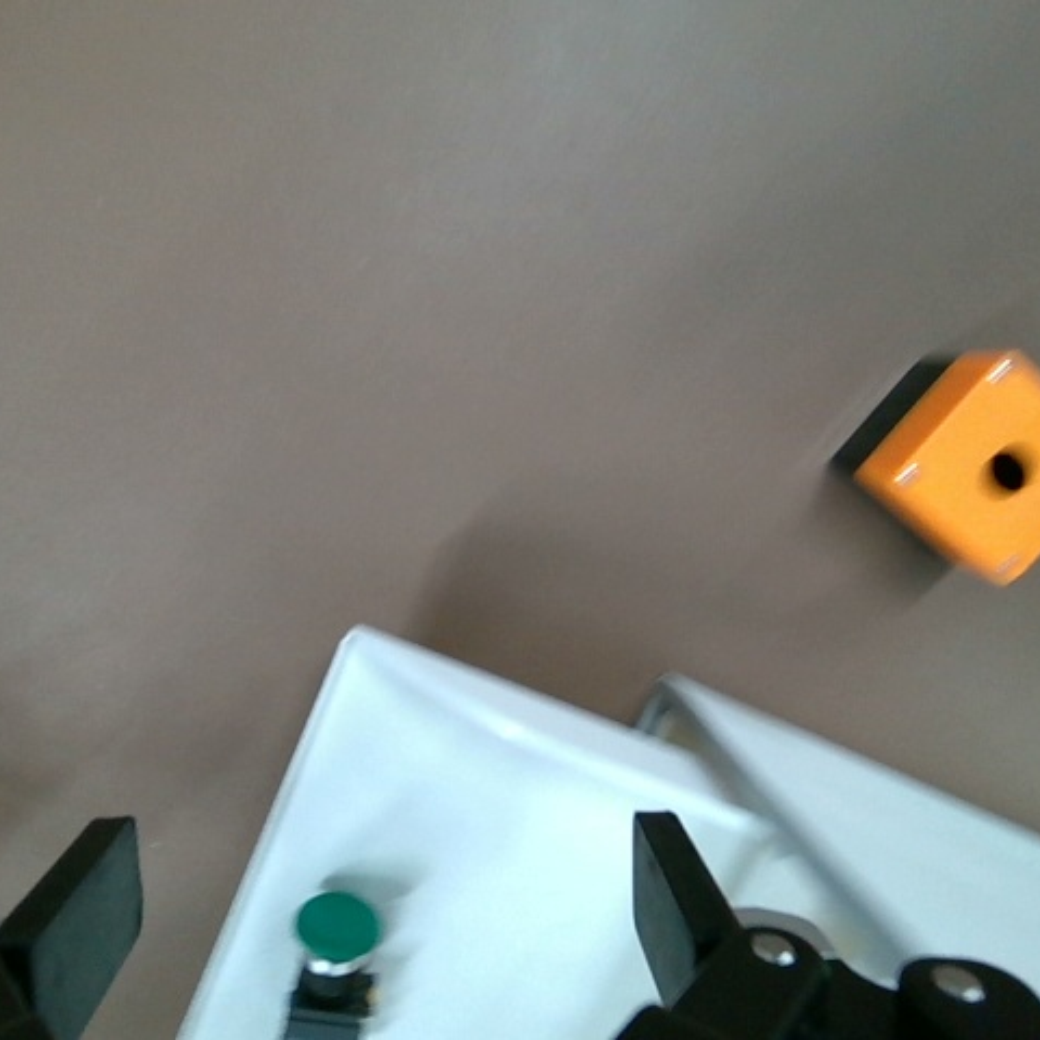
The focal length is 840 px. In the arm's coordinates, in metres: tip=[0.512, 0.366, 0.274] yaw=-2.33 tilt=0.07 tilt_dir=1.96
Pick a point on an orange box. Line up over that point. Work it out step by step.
Orange box: pixel (986, 460)
Where the gripper would land: (429, 541)
Offset right in the picture ≈ 0.249 m
Offset up in the picture ≈ 0.046 m
Picture right, in the arm's axes = (cos(yaw), sin(yaw)) = (cos(-2.33), sin(-2.33)) = (-0.688, -0.725)
Picture up, in the arm's axes = (-sin(yaw), cos(yaw)) = (0.725, -0.688)
Move = offset right × picture right + offset up × picture up = 0.249 × (-0.688, -0.725) + 0.046 × (0.725, -0.688) = (-0.138, -0.212) m
Goal = tip + move = (0.512, 0.366) + (-0.138, -0.212) = (0.374, 0.154) m
Distance to move = √((-0.138)² + (-0.212)²) = 0.253 m
Lined up before moving (within 0.02 m)? 0.253 ≥ 0.02, so no
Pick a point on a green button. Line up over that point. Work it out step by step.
Green button: pixel (336, 926)
Where the gripper would land: (429, 541)
Offset right in the picture ≈ -0.038 m
Offset up in the picture ≈ -0.145 m
Picture right, in the arm's axes = (cos(yaw), sin(yaw)) = (cos(-2.33), sin(-2.33)) = (-0.688, -0.725)
Picture up, in the arm's axes = (-sin(yaw), cos(yaw)) = (0.725, -0.688)
Move = offset right × picture right + offset up × picture up = -0.038 × (-0.688, -0.725) + (-0.145) × (0.725, -0.688) = (-0.079, 0.127) m
Goal = tip + move = (0.512, 0.366) + (-0.079, 0.127) = (0.433, 0.493) m
Distance to move = √((-0.079)² + 0.127²) = 0.150 m
Lined up before moving (within 0.02 m)? 0.150 ≥ 0.02, so no
